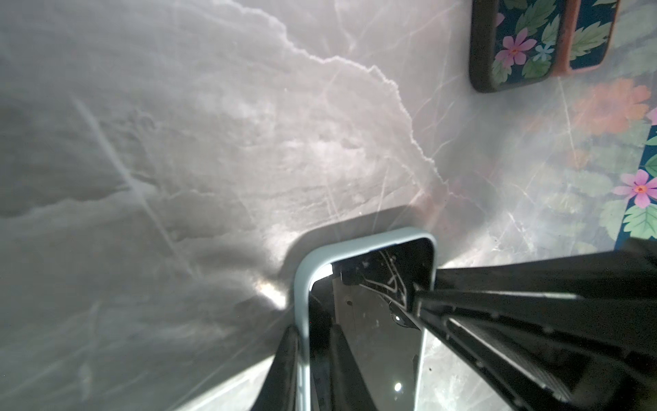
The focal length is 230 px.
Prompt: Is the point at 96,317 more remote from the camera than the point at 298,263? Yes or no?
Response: no

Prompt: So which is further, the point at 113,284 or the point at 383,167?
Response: the point at 383,167

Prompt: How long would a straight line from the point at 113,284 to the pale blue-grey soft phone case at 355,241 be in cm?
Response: 8.2 cm

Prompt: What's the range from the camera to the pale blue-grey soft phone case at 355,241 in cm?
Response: 10.1 cm

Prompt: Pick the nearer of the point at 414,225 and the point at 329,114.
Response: the point at 329,114

